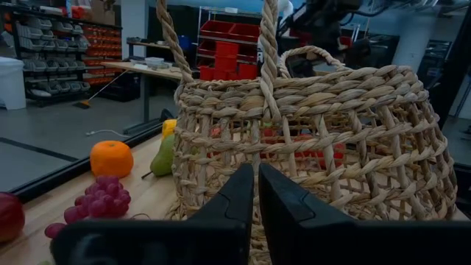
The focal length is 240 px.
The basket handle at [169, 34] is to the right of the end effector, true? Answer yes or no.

no

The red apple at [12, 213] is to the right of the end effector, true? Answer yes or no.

no

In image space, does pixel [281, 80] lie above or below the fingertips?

above

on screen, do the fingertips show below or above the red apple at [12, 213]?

above

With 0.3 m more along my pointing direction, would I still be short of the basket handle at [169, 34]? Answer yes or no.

no

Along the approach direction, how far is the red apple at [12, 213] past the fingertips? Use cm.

13.5

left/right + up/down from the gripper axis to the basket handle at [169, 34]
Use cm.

7.4 to the left; 6.8 up

